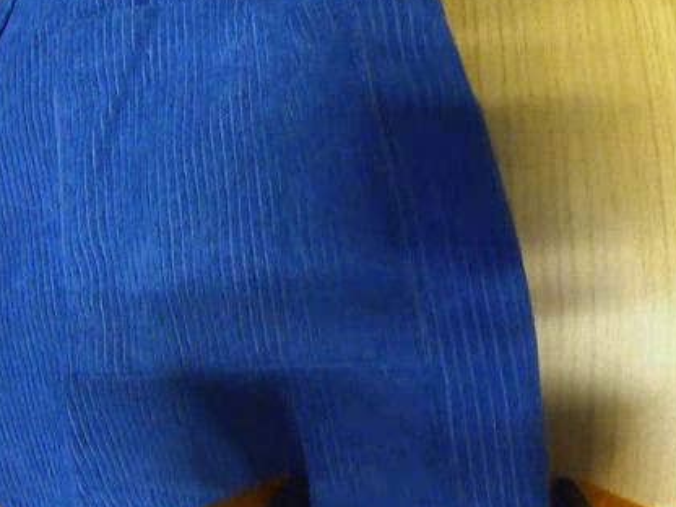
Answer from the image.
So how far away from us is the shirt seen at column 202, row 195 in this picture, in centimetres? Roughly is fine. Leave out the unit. 15
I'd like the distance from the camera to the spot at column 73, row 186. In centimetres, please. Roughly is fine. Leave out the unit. 16
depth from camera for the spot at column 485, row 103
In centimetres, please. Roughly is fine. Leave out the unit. 14
